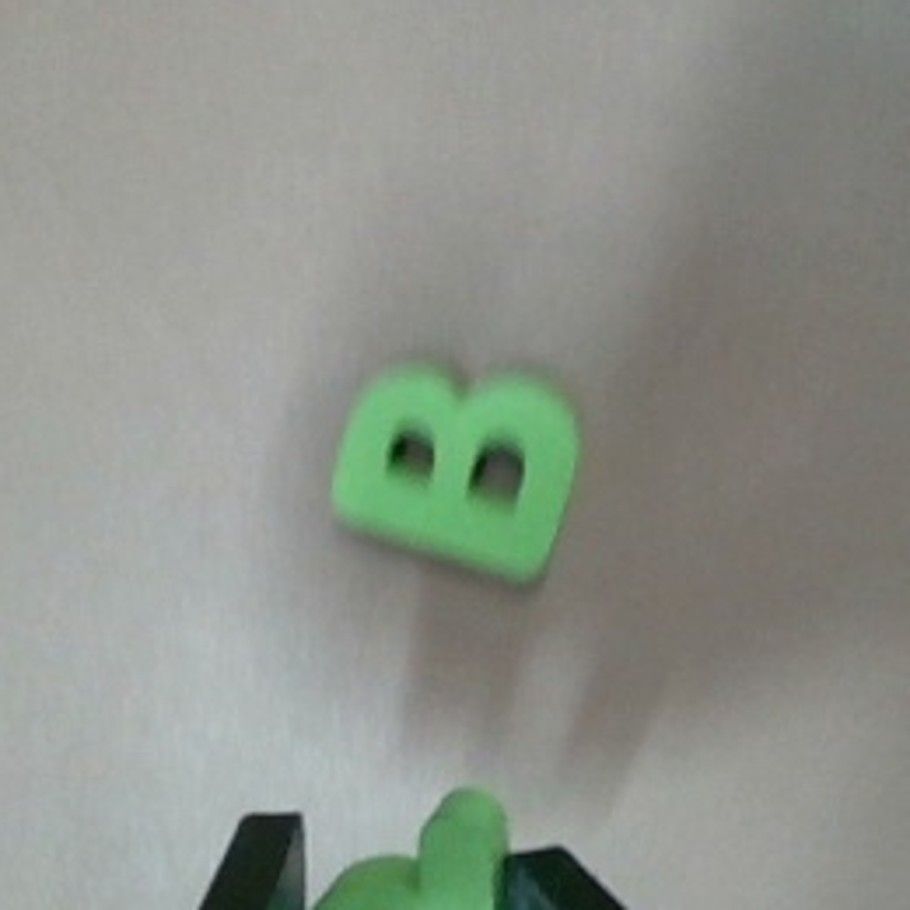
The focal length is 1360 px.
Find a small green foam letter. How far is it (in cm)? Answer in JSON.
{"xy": [414, 456], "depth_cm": 18.9}
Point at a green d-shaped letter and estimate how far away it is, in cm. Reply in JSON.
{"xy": [432, 904], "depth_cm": 14.5}
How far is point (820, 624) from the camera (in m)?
0.188
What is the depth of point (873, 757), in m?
0.189
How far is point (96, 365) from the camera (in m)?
0.195
